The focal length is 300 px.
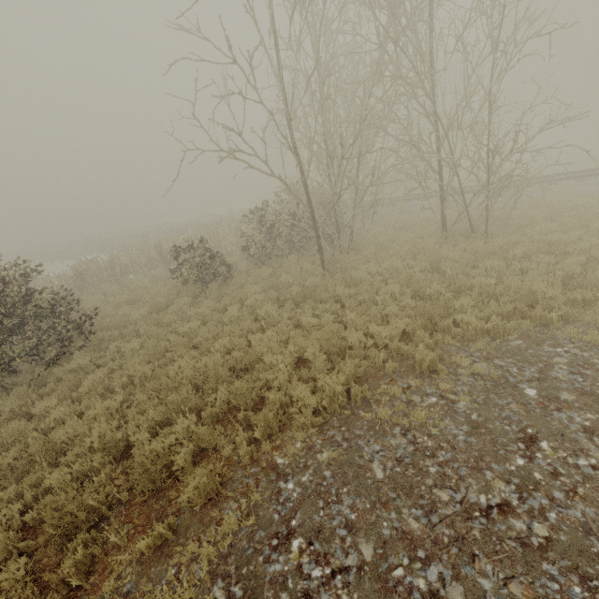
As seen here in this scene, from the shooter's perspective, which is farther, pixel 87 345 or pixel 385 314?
pixel 87 345

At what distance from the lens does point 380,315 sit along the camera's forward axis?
7.59m

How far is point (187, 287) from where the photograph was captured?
511 inches

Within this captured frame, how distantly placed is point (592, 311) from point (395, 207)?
13.9 meters

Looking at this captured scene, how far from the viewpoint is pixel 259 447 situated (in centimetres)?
502

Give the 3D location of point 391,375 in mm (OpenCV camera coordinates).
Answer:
(1823, 1508, 5922)

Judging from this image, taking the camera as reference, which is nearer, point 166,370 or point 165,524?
point 165,524

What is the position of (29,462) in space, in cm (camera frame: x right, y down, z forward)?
(-521, 315, 578)

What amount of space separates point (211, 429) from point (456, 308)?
20.5 feet

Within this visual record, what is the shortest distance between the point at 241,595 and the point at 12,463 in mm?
4772

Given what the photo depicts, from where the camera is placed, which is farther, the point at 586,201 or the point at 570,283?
the point at 586,201

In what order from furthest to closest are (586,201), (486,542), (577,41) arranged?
(577,41), (586,201), (486,542)

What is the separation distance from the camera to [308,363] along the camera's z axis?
6.71m

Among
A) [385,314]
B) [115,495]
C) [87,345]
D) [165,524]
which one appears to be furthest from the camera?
[87,345]

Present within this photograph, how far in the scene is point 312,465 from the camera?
14.8 ft

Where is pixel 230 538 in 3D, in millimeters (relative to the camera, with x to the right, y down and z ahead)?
(-868, 3018, 3779)

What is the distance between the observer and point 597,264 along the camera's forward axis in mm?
7395

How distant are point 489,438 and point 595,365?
102 inches

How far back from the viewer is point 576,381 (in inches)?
192

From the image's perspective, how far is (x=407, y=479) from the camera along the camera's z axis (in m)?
4.03

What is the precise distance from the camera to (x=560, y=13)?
25.5 meters

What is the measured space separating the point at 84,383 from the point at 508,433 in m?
8.40
